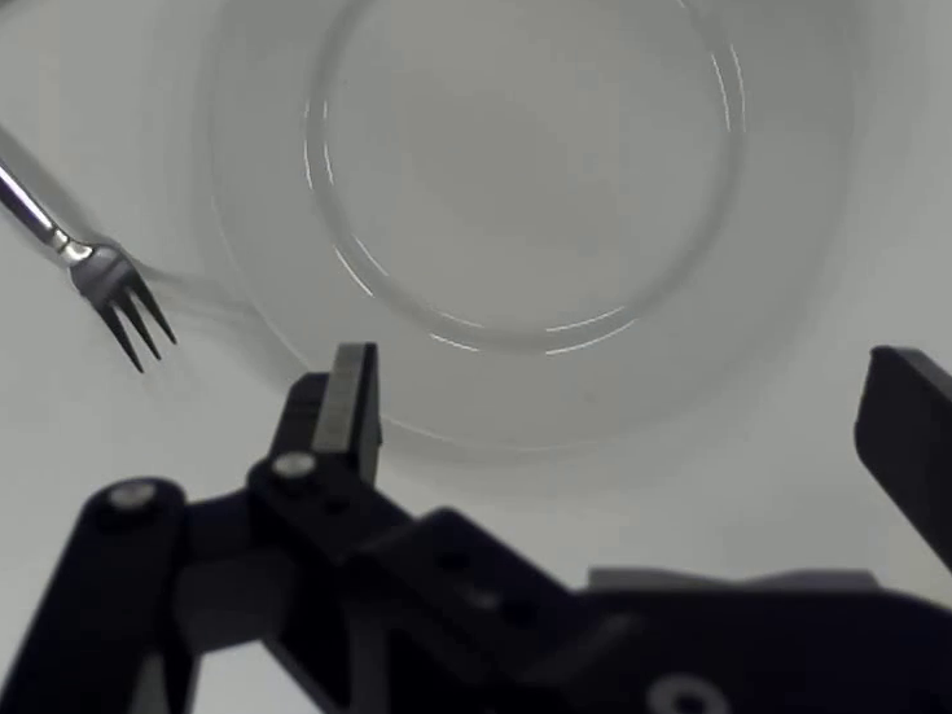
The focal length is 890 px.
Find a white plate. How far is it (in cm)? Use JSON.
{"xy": [531, 87], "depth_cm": 36.2}
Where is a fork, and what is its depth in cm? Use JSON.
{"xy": [99, 264], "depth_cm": 37.5}
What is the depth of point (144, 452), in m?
0.39
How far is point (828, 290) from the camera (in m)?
0.38
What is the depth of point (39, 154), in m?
0.37
